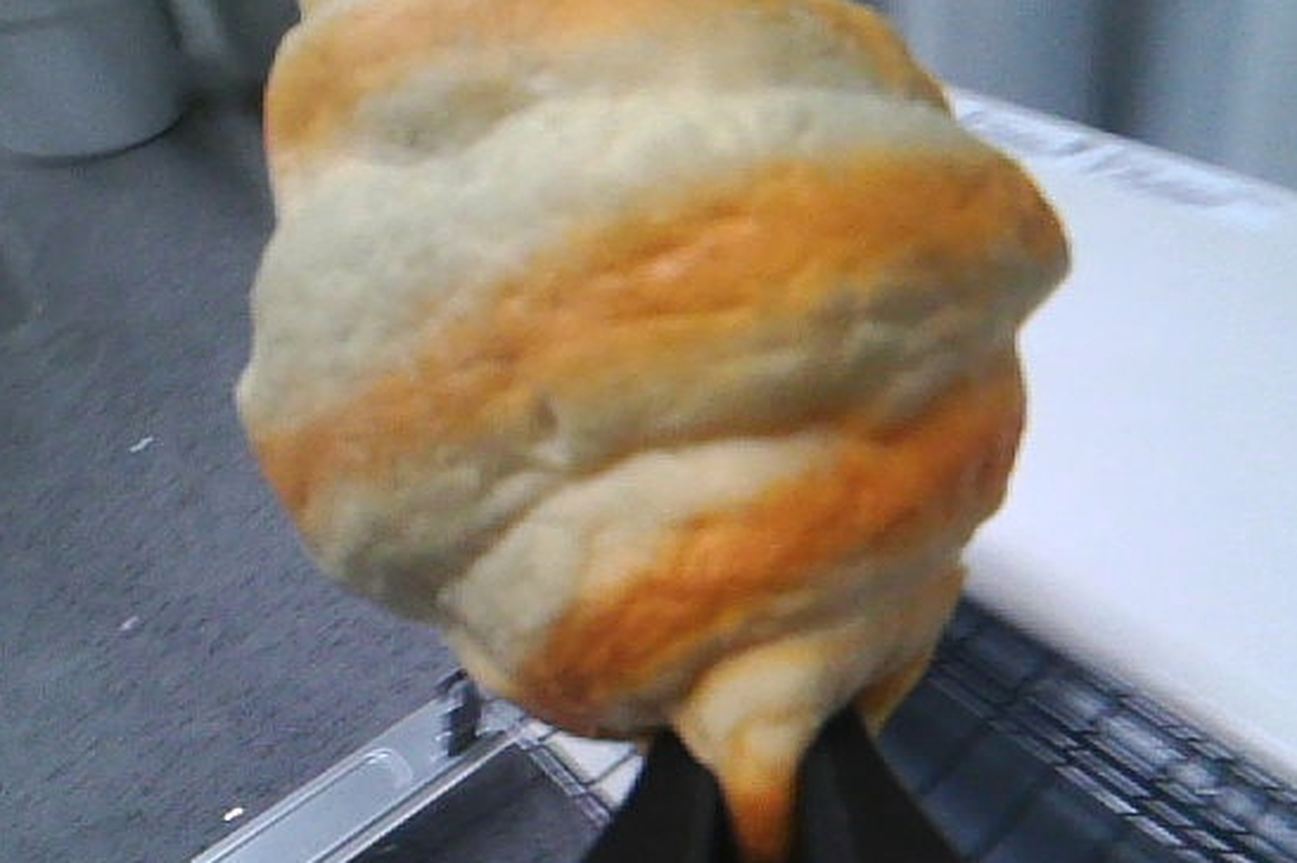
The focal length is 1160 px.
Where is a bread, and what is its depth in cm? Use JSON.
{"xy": [646, 375], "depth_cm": 9.1}
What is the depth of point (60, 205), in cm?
81.2
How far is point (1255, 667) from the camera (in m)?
0.204
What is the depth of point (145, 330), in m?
0.679
